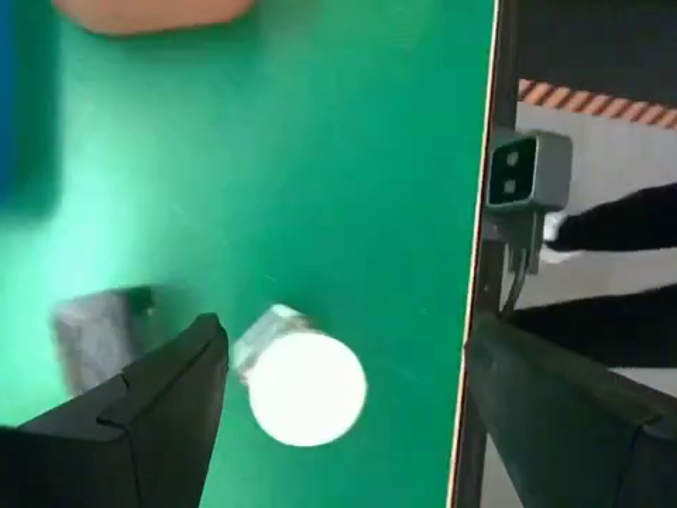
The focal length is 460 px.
Prompt: Distance from camera to the spot at pixel (x=474, y=438): does it exceed 0.5 m?
Response: no

Prompt: Distance from camera to the spot at pixel (x=122, y=154): does it exceed 0.5 m?
Response: no

Prompt: Distance from camera to the spot at pixel (x=224, y=192): does it exceed 0.6 m?
Response: no

Prompt: Distance from camera to the spot at pixel (x=447, y=426): does it exceed 0.1 m?
Response: yes

Prompt: Distance from camera to the spot at pixel (x=442, y=337): does it exceed 0.53 m?
Response: no

Prompt: Distance from camera to the spot at pixel (x=339, y=459): does it exceed 0.65 m?
Response: no

Prompt: What's the depth to the spot at pixel (x=169, y=268)?
Response: roughly 0.270 m

Prompt: Could you work out the distance between the spot at pixel (x=474, y=438) and the spot at pixel (x=122, y=154)?
Response: roughly 0.298 m

